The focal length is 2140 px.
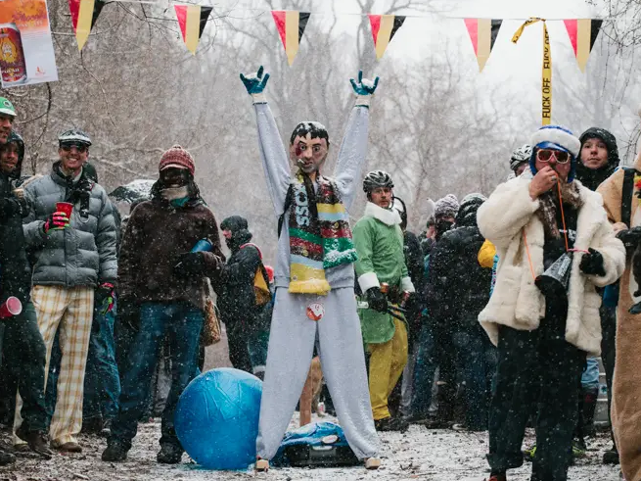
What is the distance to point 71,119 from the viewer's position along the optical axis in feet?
133

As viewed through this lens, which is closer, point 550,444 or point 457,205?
point 550,444

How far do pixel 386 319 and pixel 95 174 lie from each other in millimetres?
3388

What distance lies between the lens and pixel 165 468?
14819 millimetres

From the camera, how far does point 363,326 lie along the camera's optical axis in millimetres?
20048

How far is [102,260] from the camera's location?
17.2 metres

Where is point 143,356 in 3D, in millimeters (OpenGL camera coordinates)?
(-1259, -821, -15201)

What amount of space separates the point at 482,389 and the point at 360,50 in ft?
165

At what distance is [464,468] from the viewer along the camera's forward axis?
14.7m

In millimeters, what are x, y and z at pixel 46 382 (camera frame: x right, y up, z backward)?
(-2226, -1153, -17371)

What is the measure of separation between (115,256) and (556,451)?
24.5 feet

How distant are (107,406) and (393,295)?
2.93 meters

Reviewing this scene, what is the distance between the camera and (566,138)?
36.7 ft

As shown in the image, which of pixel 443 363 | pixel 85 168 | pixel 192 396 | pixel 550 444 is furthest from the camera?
pixel 443 363

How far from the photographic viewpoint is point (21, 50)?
19152 millimetres

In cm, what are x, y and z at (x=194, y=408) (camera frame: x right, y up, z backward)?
(-86, -114, -1455)

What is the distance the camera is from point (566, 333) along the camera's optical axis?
10.5 metres

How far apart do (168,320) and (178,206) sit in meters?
0.94

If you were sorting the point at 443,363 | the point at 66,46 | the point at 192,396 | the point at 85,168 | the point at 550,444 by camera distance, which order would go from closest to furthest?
the point at 550,444
the point at 192,396
the point at 85,168
the point at 443,363
the point at 66,46

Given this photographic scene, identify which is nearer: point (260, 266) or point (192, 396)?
point (192, 396)

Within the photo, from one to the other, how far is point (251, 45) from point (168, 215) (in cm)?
6130

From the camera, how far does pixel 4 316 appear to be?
14.4 meters
